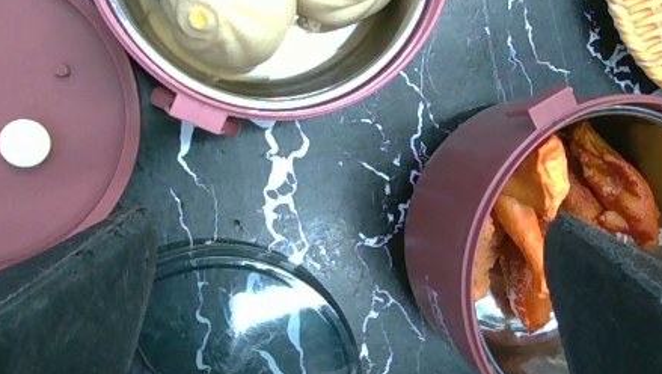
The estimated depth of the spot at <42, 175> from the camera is 29.6 centimeters.
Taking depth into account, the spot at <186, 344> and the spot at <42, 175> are 10.4 centimeters apart.
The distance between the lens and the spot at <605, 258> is 11.3 centimeters.
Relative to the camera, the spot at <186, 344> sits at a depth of 32.3 centimeters.
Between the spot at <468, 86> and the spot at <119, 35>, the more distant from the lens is the spot at <468, 86>.
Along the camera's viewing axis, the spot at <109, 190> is 29.4 centimeters out.
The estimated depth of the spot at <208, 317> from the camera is 32.4 centimeters.
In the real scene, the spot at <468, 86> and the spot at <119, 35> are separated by 17.9 centimeters, point to point.
